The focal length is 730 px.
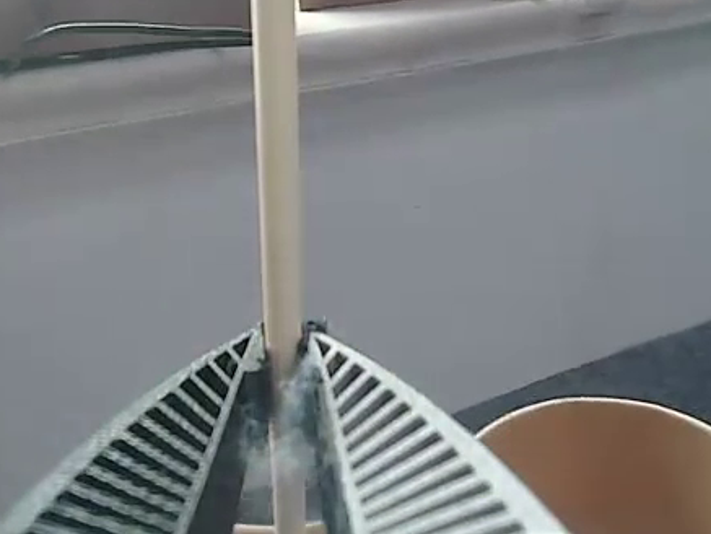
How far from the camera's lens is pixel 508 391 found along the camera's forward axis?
52.3cm

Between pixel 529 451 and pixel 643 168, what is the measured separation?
34.2 cm

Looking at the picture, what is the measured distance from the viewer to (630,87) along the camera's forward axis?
18.27 inches

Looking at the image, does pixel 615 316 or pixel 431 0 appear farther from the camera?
pixel 615 316

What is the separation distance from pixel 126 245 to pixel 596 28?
0.899ft

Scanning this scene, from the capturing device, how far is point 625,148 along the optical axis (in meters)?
0.485

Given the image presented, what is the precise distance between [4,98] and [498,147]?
273 millimetres

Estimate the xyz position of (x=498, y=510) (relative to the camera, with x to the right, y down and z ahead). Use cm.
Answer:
(1.6, 2.8, 8.9)

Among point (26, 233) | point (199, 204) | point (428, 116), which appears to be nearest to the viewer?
point (26, 233)

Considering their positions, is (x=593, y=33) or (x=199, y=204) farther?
(x=593, y=33)

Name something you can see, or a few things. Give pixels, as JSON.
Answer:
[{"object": "single wooden chopstick", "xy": [275, 90]}]

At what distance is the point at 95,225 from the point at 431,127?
188mm

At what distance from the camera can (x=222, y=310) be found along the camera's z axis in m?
0.396

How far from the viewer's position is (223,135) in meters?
0.354

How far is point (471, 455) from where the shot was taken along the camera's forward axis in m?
0.096

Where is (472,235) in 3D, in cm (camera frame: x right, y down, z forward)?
(7.1, -2.0, 45.5)

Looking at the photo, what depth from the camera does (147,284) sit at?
1.212ft

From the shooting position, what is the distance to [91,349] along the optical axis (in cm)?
36.9
